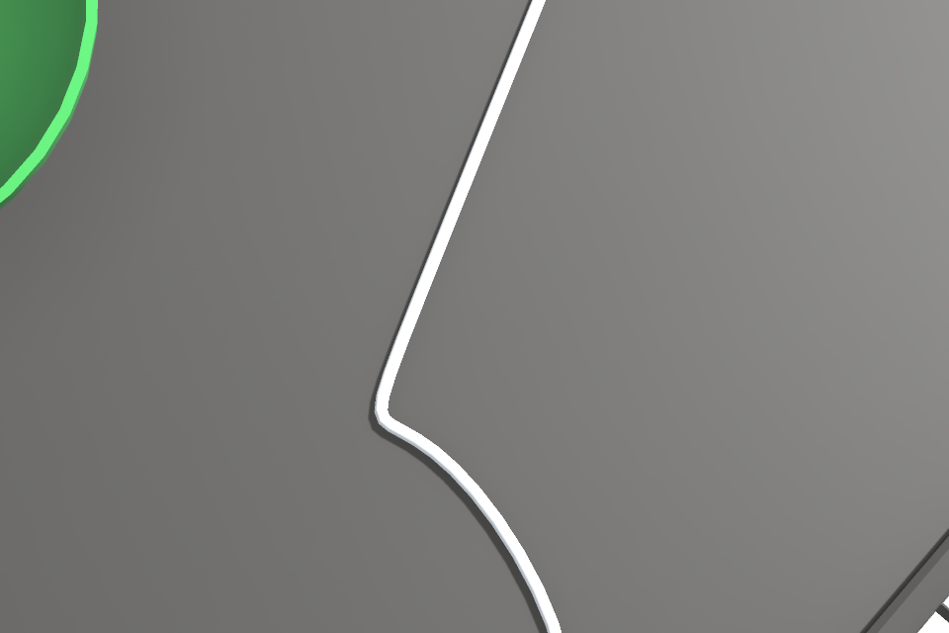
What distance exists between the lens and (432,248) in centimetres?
66.1

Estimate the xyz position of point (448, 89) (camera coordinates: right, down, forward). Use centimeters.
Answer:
(-0.7, -6.2, 67.4)

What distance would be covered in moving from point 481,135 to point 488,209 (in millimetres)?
20

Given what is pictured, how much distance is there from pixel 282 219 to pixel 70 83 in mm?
72

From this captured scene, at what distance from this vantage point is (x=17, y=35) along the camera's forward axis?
0.669 m

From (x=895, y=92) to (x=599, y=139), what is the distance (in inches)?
3.24

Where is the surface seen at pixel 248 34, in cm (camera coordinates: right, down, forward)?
(-6.2, -7.8, 67.7)

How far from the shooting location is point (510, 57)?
67.2 cm

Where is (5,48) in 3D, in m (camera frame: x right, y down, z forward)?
(-0.128, -0.073, 0.671)

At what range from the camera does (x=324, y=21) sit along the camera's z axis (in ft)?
2.224

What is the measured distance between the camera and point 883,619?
24.81 inches

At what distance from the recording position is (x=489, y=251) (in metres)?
0.664

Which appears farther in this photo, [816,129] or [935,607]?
[816,129]

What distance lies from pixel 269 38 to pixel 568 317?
0.114 m

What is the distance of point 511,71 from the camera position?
2.202ft

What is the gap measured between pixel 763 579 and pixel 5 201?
0.220 meters

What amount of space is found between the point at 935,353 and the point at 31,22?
0.260 meters

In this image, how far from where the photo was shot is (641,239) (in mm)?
665

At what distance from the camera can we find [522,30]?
2.210ft
